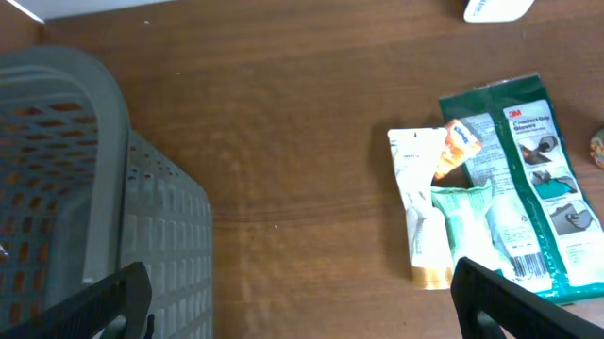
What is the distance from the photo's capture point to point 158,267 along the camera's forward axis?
25.7cm

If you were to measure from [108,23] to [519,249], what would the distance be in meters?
0.752

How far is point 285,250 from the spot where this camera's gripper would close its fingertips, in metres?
0.346

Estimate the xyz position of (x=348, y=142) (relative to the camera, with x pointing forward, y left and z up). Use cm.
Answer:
(45.9, -6.8, 4.1)

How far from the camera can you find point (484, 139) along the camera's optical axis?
1.385 feet

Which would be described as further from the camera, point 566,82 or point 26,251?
point 566,82

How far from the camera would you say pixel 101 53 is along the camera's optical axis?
54.0 cm

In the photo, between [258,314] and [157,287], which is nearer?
[157,287]

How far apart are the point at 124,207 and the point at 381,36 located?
46.1 centimetres

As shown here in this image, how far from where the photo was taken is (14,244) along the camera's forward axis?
1.236ft

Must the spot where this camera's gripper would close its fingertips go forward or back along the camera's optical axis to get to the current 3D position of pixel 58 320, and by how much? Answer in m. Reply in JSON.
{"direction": "back", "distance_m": 0.034}

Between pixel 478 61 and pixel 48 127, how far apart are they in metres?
0.551

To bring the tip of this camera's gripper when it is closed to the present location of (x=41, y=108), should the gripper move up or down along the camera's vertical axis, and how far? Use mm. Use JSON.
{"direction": "up", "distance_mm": 82}

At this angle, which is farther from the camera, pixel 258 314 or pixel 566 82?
pixel 566 82

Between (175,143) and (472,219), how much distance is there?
0.442m

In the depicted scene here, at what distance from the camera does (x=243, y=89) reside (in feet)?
1.628

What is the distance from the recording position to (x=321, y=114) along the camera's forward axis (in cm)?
47.3

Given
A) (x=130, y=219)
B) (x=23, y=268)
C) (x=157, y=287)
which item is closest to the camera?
(x=130, y=219)

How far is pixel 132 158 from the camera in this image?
22.6 centimetres

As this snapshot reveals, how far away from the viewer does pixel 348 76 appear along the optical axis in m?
0.484

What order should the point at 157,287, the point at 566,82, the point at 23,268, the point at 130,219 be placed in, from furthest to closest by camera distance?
the point at 566,82
the point at 23,268
the point at 157,287
the point at 130,219

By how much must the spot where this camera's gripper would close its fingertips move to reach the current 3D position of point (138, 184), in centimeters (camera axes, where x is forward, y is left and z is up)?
(14.0, 12.6, 2.3)

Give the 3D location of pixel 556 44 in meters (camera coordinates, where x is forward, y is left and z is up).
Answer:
(0.463, -0.387, 0.192)

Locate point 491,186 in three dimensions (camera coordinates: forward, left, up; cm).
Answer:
(40.5, -25.0, -2.3)

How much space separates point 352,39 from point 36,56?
0.420 meters

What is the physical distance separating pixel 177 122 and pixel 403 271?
1.336 ft

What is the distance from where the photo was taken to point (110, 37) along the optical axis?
1.791 ft
